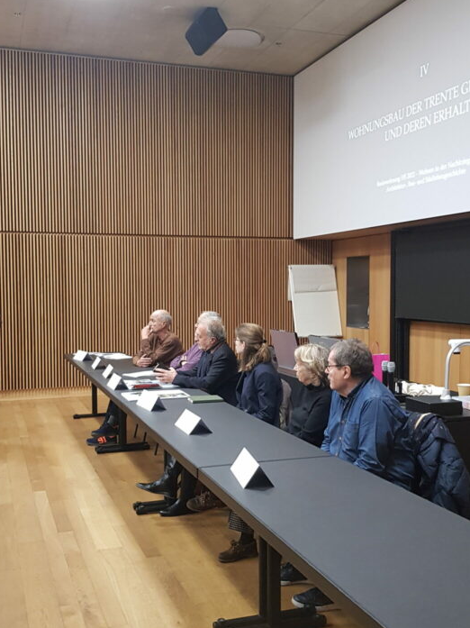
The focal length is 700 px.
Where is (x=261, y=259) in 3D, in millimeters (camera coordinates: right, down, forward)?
(384, -797, 10210)

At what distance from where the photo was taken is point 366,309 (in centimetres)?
965

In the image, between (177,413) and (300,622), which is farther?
(177,413)

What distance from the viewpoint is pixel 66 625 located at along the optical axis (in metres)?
2.98

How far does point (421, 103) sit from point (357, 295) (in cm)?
319

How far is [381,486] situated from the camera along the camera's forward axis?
258 centimetres

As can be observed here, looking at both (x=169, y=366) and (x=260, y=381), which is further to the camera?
(x=169, y=366)

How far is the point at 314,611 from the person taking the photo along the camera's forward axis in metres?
3.00

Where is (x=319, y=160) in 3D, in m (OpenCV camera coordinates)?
(1.13, -2.06, 9.51)

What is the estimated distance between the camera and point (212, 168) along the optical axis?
990 centimetres

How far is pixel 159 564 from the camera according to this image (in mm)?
3634

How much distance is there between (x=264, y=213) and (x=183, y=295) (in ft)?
5.60

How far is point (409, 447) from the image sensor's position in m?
2.97

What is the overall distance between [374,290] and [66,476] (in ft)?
17.9

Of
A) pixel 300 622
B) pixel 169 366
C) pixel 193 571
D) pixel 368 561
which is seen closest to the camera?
pixel 368 561

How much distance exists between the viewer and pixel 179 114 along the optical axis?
31.9 ft

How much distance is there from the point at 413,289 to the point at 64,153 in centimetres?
479

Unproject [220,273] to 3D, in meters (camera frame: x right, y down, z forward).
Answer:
(-0.21, -0.58, 10.00)

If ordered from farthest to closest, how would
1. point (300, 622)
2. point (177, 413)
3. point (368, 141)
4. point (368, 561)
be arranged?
point (368, 141) → point (177, 413) → point (300, 622) → point (368, 561)

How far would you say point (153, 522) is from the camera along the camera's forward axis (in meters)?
4.27

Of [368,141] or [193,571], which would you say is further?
[368,141]

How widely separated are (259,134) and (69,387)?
14.7 ft

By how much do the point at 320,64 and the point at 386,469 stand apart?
7.63 metres
